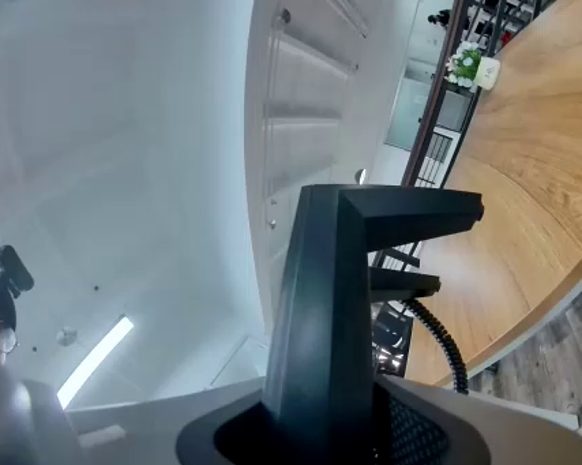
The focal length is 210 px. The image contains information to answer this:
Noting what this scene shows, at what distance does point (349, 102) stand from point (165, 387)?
310.13 inches

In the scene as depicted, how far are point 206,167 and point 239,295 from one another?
6.275ft

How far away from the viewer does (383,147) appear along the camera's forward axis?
6167mm

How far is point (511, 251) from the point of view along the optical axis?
0.726 feet

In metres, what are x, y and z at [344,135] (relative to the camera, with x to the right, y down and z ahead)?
(1.560, -3.107, 6.290)

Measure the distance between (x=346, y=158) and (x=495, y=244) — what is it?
22.831 feet

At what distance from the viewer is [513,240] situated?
8.91 inches

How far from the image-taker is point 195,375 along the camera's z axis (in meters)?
2.684

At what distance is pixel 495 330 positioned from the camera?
7.55 inches

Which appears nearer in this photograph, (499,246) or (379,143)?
(499,246)

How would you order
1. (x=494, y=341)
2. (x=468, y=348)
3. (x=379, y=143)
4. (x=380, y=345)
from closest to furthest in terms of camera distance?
(x=494, y=341)
(x=468, y=348)
(x=380, y=345)
(x=379, y=143)

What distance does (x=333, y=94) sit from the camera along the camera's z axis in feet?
17.468

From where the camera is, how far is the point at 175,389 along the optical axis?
250.3 centimetres

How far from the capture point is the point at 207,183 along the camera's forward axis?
7.462ft

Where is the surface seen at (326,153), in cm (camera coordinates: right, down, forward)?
(98.9, -238.4, 610.1)

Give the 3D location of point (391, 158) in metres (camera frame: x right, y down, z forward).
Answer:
(3.108, -2.492, 6.115)

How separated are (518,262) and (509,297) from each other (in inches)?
2.32

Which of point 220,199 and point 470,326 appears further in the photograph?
point 220,199

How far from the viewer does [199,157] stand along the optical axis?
216.4cm

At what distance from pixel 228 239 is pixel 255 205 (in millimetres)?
656

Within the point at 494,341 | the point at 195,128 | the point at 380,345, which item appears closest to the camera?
the point at 494,341

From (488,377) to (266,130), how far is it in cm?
443.5

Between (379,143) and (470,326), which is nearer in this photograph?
(470,326)
